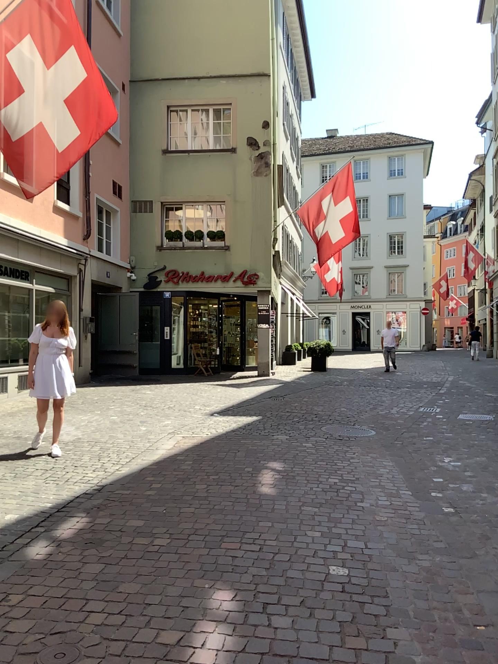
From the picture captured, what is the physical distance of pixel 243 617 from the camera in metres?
2.59

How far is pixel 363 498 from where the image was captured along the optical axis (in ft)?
14.3

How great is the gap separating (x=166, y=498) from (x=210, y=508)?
43 centimetres

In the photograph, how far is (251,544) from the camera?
11.4 feet

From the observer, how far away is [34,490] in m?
4.54

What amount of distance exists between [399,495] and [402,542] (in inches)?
36.6

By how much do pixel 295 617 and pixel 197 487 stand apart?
2.09 m

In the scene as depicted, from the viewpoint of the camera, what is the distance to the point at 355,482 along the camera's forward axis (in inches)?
186

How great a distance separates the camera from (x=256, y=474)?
16.1 ft

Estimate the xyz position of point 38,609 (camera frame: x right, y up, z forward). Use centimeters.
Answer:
(-103, -136, 269)

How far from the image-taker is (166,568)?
10.2 ft

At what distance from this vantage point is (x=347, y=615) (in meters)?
2.63

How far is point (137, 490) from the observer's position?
4.53 m

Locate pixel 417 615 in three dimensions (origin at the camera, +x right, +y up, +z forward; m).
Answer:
(0.81, -1.37, 2.66)

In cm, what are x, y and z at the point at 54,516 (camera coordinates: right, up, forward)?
(-141, -134, 399)
